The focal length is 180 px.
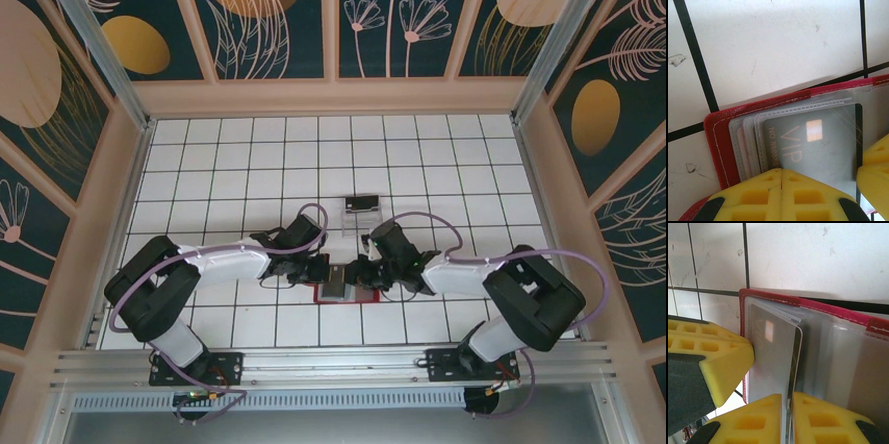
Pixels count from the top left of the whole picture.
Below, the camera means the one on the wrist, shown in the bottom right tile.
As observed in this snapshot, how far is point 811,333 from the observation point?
0.08 meters

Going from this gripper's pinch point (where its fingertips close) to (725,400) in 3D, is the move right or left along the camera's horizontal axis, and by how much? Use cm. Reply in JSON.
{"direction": "left", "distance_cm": 3.5}

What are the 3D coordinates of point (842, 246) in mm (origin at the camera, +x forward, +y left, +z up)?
(78, -28, 38)

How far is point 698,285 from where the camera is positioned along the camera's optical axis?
20.1 cm

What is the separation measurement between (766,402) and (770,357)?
0.105ft

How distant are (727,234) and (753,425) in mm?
135

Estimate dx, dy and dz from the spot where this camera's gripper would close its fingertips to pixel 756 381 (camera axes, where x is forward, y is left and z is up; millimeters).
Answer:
(33, 19, 2)

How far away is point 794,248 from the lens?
0.10m

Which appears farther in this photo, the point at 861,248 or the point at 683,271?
the point at 683,271

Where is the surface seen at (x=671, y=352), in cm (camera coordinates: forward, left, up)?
(9.1, 5.3, -0.9)

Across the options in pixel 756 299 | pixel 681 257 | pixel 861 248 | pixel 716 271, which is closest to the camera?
pixel 861 248

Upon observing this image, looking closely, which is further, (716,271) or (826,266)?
(716,271)

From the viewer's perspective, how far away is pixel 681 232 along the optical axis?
20.6 cm

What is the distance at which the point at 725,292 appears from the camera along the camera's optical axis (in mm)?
160

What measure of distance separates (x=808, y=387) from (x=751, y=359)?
4.7 centimetres

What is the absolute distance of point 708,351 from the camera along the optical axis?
0.328 ft

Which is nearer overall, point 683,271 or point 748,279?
point 748,279

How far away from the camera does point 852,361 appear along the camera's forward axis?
73 mm

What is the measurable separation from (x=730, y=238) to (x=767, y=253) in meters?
0.04

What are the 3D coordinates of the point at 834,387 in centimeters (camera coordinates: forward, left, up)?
(8.2, -2.5, -2.5)

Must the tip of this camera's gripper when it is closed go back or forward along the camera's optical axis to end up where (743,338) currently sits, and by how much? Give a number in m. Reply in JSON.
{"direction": "forward", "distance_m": 0.032}

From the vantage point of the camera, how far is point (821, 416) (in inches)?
2.74

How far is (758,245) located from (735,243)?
0.088ft

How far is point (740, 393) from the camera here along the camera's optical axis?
18.4 centimetres

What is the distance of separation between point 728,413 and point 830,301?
0.07 meters

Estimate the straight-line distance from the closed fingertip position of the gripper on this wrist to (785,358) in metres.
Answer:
0.02

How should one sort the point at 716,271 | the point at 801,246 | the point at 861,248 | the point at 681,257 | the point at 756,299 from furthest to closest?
the point at 681,257
the point at 716,271
the point at 756,299
the point at 801,246
the point at 861,248
